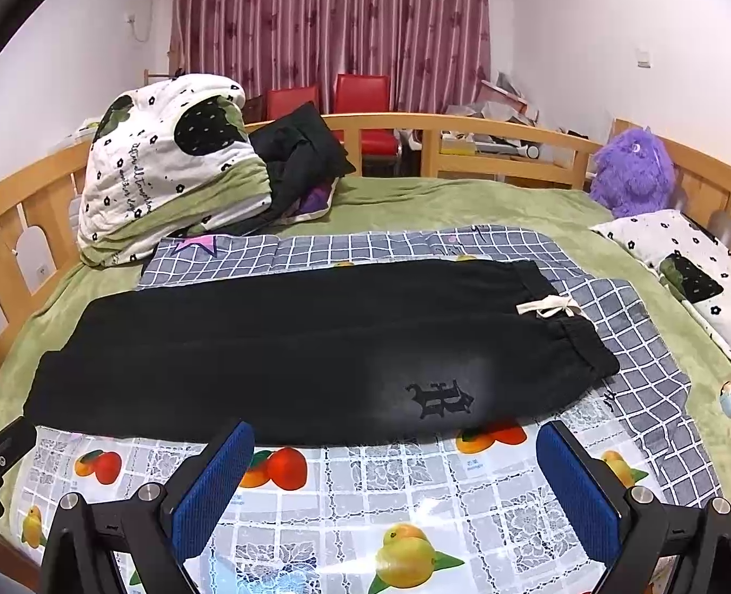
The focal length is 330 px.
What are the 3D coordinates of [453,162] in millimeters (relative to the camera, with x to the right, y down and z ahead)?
(314, -506, 1139)

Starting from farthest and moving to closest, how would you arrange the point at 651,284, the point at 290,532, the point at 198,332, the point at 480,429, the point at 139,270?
the point at 139,270 → the point at 651,284 → the point at 198,332 → the point at 480,429 → the point at 290,532

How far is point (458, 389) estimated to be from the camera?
363mm

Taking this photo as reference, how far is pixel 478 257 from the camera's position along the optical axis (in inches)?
25.83

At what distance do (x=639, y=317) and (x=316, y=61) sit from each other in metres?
2.40

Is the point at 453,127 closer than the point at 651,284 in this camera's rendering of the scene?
No

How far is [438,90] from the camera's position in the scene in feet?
6.95

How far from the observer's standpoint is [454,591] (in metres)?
0.19

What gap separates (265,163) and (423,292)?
0.56 metres

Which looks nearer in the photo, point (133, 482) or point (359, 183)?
point (133, 482)

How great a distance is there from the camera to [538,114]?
5.874 ft

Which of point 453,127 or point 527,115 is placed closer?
point 453,127

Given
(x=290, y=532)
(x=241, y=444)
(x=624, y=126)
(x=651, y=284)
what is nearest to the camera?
(x=241, y=444)

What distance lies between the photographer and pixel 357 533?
9.71 inches

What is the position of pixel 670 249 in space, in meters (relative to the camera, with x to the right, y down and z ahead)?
(0.839, -0.161, 0.634)

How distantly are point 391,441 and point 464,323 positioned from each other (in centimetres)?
19.6

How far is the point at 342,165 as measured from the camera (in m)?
0.94

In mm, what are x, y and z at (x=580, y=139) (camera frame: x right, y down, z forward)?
(848, -668, 1043)

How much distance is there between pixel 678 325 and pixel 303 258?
0.81 m

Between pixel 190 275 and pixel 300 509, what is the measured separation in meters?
0.57

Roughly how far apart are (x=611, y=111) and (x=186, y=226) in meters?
1.75

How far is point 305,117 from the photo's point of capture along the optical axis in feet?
2.88

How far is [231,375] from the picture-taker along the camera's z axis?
0.39 m
